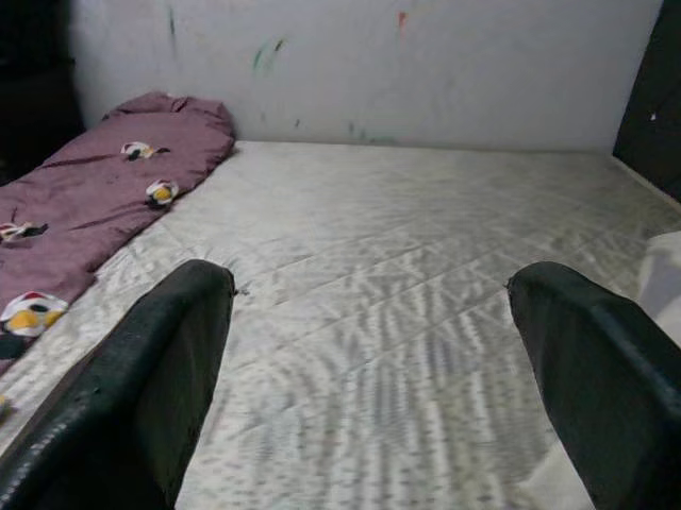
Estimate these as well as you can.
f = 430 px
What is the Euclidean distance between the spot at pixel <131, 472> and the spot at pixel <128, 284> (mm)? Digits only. 805
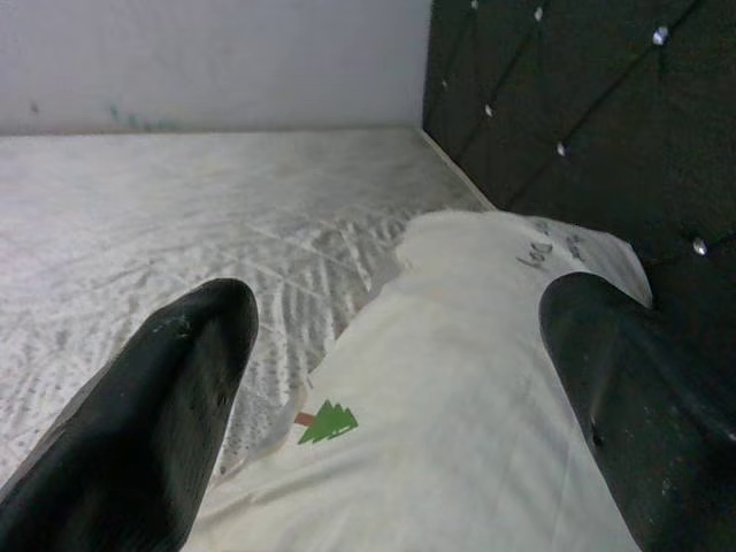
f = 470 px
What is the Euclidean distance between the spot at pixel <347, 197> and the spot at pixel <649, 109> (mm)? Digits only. 567
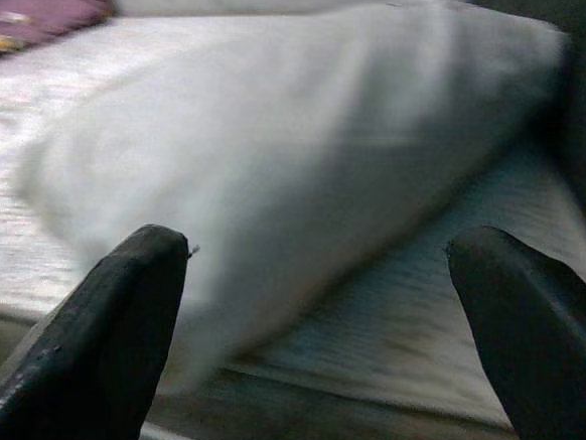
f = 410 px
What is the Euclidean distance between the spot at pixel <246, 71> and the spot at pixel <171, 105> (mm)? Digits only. 62
